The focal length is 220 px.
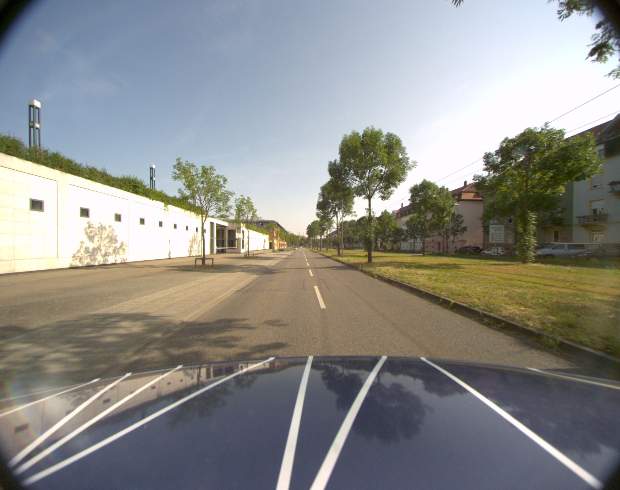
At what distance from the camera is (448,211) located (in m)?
25.0

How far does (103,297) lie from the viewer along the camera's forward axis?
6952 millimetres

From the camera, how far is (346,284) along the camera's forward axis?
9392 millimetres

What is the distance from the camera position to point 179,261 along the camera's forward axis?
2071cm

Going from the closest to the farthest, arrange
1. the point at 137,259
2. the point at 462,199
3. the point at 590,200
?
the point at 137,259
the point at 590,200
the point at 462,199

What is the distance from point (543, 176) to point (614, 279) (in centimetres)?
867

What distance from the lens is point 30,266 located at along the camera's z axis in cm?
1075

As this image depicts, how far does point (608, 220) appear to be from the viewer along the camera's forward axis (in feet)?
85.4

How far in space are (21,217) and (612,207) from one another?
51.9m

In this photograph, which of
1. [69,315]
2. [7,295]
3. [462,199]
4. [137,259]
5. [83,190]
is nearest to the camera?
[69,315]

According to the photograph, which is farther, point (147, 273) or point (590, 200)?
point (590, 200)

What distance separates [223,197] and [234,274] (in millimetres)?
4975

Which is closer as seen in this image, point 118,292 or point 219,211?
point 118,292

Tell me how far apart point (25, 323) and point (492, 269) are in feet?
63.4

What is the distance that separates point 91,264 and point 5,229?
4.45 meters

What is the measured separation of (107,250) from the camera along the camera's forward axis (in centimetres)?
1505

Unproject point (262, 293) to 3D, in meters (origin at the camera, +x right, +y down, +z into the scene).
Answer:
(-1.74, 1.67, 7.81)

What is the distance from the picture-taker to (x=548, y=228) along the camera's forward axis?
32.4m

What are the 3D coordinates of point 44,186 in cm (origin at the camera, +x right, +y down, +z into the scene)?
(-1389, -318, 1135)

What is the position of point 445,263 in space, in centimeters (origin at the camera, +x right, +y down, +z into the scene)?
(1115, 129, 1802)

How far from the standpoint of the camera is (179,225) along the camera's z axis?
2370 cm

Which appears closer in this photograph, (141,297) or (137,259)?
(141,297)

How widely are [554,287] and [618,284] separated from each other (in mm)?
3101
